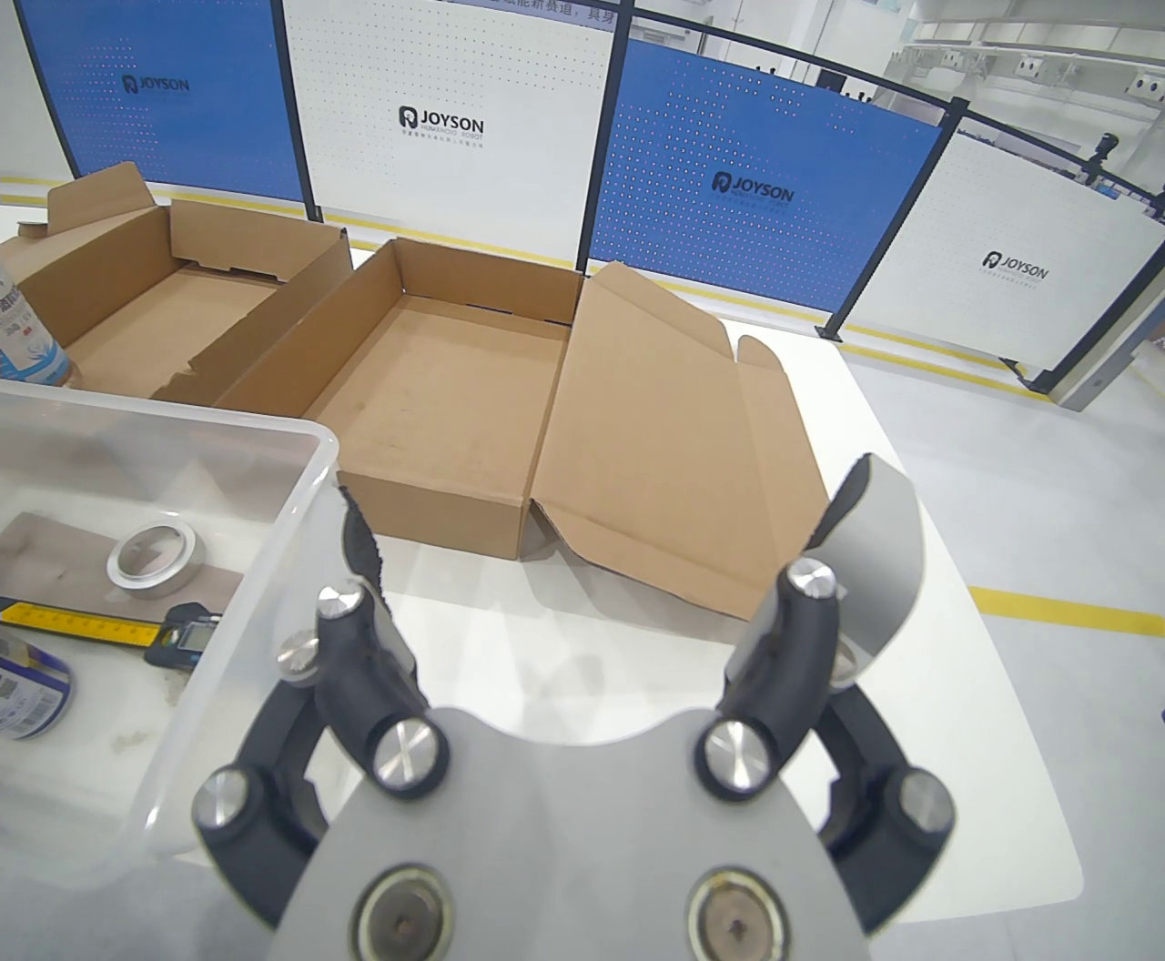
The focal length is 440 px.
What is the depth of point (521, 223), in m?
2.23
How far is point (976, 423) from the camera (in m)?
2.01
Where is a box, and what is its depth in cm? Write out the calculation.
Position in the image: (475, 395)
Edges: (273, 346), (818, 472)
Size in pixels = sqrt((818 - 273)**2 + (472 - 346)**2) = 559 px
Physical size ~ 48.2 cm
Distance = focal length * physical size / size in pixels = 440 * 48.2 / 559 = 37.9 cm
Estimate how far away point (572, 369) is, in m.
0.35
